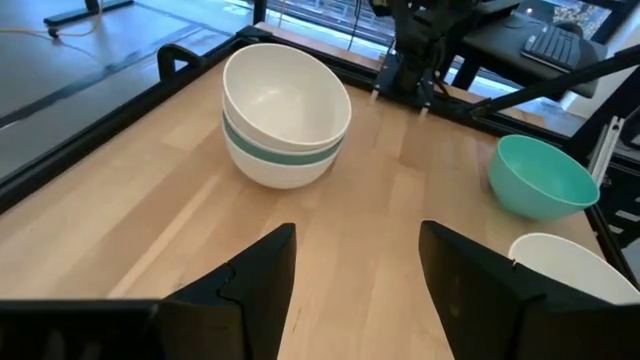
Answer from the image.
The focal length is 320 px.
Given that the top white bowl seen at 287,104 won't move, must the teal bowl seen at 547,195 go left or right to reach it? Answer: left
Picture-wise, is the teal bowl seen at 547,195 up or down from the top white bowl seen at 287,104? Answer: down
